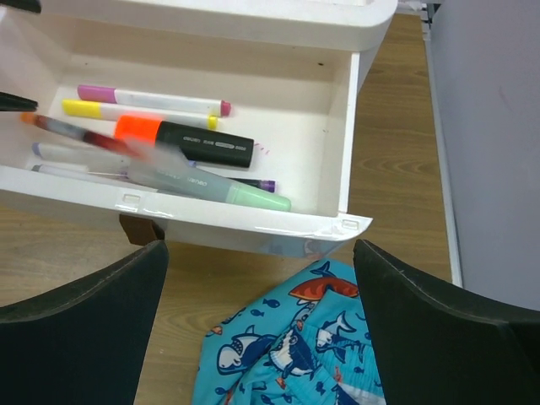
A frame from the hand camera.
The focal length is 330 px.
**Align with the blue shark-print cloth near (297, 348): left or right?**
Should be right.

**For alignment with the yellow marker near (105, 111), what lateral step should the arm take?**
Just about 12.4 cm left.

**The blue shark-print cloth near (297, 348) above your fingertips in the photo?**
No.

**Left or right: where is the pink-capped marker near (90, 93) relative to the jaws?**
I'm going with left.

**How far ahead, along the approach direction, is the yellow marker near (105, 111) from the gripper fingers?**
About 14.3 cm, forward only.

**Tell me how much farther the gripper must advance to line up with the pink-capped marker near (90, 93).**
15.7 cm more.

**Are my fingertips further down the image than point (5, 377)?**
No.

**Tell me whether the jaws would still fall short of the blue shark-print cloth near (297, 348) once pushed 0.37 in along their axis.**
Yes.

